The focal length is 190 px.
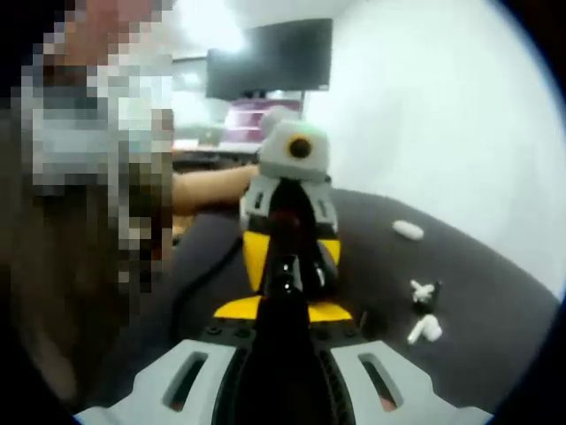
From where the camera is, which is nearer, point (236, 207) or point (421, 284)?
point (421, 284)

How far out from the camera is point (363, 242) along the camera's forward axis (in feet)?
0.820

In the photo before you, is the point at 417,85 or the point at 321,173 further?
the point at 417,85

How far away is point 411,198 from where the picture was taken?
61.7 cm

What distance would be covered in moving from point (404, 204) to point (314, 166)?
2.164 ft

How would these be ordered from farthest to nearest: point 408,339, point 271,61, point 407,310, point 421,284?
point 271,61 → point 421,284 → point 407,310 → point 408,339

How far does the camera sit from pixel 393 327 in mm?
101

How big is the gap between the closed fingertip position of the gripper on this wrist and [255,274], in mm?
34

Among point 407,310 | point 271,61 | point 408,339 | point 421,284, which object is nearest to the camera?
point 408,339

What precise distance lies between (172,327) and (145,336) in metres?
0.020

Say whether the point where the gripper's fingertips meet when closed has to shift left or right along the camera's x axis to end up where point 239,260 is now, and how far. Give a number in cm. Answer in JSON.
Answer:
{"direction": "left", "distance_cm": 5.4}

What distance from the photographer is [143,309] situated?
90mm

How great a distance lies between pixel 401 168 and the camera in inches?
26.11

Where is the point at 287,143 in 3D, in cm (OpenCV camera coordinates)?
(0.5, -7.1, 17.9)

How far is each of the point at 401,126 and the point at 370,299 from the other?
0.809 meters

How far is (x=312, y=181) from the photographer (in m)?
0.211

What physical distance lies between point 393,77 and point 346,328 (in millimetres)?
1018

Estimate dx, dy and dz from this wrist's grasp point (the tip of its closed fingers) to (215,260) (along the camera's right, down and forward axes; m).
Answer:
(-0.076, -0.011, 0.039)

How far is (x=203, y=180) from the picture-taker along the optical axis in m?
0.295

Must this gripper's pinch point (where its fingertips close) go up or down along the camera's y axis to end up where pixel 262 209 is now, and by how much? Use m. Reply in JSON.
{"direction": "up", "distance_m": 0.060}

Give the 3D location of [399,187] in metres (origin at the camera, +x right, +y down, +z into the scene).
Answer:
(0.501, -0.116, 0.688)

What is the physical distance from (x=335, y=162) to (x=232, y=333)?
1336mm

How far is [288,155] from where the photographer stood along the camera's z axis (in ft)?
0.611

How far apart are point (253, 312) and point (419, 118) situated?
32.62 inches

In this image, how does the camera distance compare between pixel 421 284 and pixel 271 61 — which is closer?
pixel 421 284

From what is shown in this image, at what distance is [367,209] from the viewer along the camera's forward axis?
1.499ft

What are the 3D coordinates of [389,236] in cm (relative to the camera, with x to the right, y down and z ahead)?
(18.1, 3.8, 28.0)
